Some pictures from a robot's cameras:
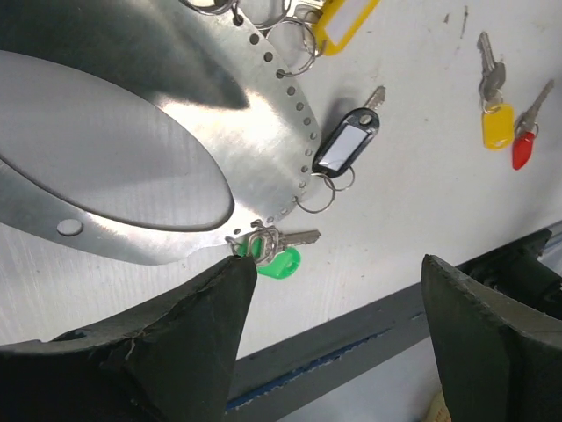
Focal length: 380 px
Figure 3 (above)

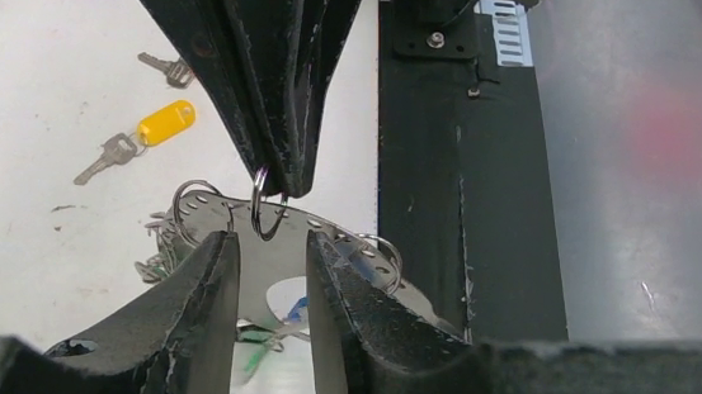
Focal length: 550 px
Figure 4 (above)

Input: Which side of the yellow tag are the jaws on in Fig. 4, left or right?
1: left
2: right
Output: 2: right
